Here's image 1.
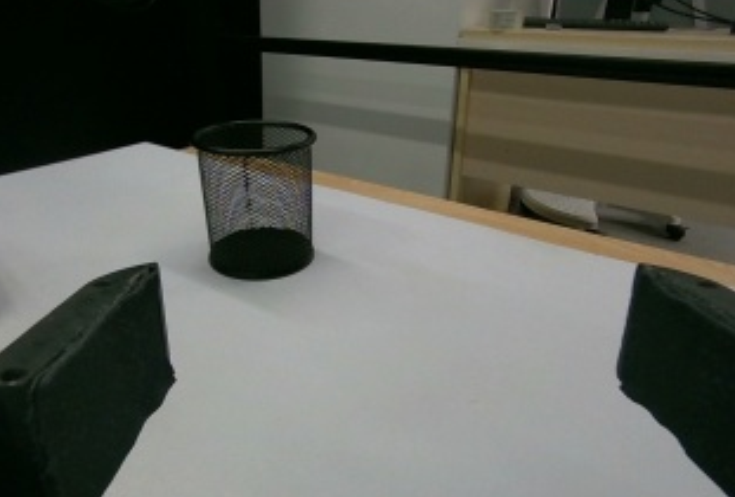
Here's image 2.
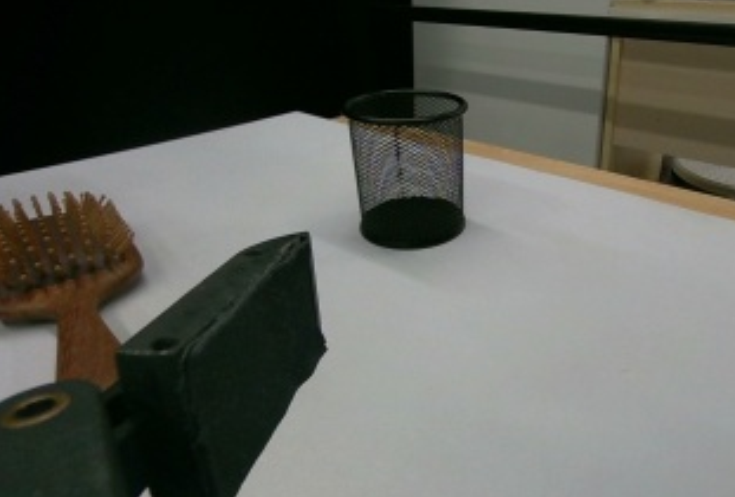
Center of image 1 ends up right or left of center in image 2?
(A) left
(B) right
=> (B)
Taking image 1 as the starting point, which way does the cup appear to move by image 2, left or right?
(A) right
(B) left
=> (A)
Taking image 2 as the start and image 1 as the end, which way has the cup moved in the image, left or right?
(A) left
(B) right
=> (A)
